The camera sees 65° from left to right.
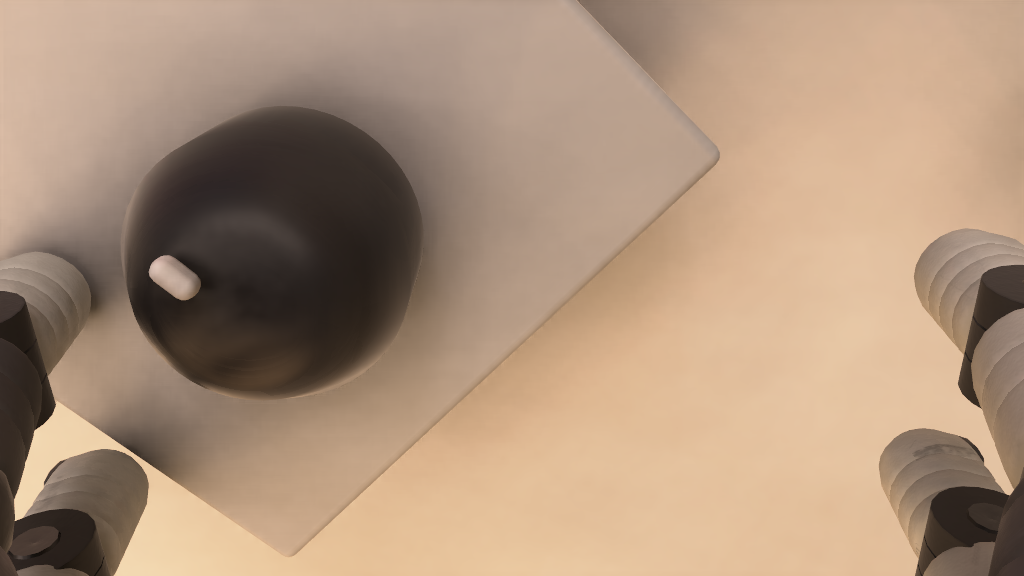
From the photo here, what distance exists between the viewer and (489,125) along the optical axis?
120 millimetres

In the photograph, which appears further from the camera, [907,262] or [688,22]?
[907,262]

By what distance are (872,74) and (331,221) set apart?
12.8cm

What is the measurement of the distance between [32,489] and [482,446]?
123 millimetres

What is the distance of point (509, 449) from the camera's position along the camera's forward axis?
0.686 feet

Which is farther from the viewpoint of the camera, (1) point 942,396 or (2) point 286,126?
(1) point 942,396

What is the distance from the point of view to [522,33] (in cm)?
11.5

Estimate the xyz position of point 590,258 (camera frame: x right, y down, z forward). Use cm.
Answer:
(1.3, -0.5, 12.8)

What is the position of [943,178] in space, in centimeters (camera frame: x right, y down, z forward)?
(9.7, -2.5, 17.9)

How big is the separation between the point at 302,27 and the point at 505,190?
38mm

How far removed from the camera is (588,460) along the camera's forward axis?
0.210 metres

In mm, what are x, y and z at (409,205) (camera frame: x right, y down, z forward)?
(-15, -12, 118)

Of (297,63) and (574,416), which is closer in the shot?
(297,63)

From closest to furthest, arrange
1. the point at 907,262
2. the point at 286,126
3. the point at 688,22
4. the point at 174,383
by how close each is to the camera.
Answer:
the point at 286,126 → the point at 174,383 → the point at 688,22 → the point at 907,262

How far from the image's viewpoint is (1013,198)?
0.594 ft

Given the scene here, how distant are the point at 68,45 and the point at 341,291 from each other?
5.8cm

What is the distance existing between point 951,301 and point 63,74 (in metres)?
0.133

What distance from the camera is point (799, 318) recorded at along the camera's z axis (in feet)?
0.635

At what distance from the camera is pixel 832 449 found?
20.8cm

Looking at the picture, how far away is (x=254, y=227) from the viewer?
0.096 meters

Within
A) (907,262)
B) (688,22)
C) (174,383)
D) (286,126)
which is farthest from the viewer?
(907,262)

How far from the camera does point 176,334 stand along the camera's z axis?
0.100m

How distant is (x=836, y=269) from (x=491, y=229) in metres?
0.101
